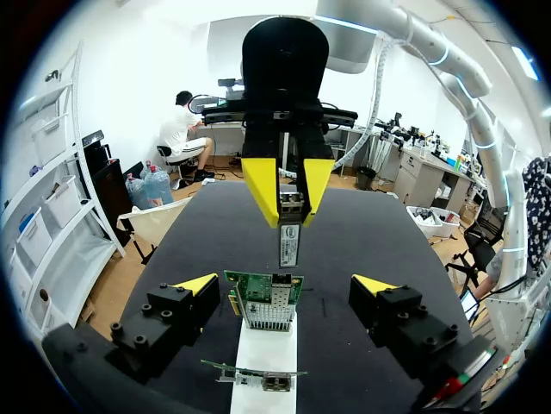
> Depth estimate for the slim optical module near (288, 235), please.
roughly 0.13 m
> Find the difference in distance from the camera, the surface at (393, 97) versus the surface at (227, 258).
roughly 1.74 m
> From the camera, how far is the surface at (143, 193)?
roughly 1.41 m
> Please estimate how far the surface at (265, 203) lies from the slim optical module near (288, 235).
roughly 0.03 m
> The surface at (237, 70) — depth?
roughly 2.12 m
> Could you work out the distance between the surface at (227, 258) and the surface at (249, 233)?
roughly 0.08 m
